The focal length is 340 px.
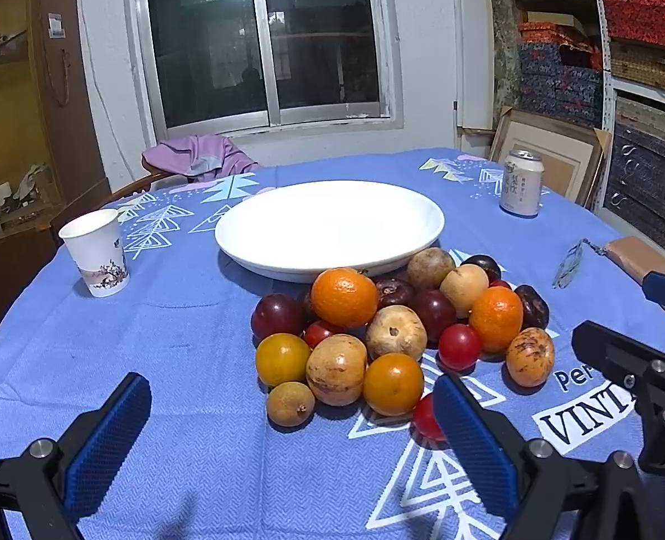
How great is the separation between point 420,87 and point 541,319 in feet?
4.959

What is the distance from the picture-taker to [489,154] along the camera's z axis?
1.535 meters

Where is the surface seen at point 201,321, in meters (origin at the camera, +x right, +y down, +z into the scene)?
(-0.115, 0.045, 0.285)

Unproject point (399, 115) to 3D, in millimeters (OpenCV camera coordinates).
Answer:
(334, -734, 1504)

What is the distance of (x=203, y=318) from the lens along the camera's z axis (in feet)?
0.947

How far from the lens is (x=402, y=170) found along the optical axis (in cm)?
64.1

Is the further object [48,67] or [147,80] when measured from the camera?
[147,80]

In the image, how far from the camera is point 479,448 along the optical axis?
77mm

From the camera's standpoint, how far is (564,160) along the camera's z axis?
1108mm

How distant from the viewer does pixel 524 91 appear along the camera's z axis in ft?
4.577

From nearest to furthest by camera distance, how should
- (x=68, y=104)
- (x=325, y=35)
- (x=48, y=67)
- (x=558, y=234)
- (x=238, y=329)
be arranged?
(x=238, y=329) < (x=558, y=234) < (x=48, y=67) < (x=68, y=104) < (x=325, y=35)

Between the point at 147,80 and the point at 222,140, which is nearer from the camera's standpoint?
the point at 222,140

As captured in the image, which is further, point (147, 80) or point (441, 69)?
point (441, 69)

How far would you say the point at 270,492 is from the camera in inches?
6.06

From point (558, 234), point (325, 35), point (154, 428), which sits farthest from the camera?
point (325, 35)

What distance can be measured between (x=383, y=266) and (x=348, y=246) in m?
0.089

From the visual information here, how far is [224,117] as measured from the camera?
144.4cm

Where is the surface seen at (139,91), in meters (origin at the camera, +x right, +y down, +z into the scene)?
(-0.818, -0.801, 1.183)

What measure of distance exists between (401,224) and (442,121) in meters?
1.378

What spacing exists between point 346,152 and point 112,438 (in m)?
1.562

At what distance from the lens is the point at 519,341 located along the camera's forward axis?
20.6 cm

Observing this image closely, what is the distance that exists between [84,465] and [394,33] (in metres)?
1.721

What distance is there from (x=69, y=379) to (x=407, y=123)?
1.620 meters
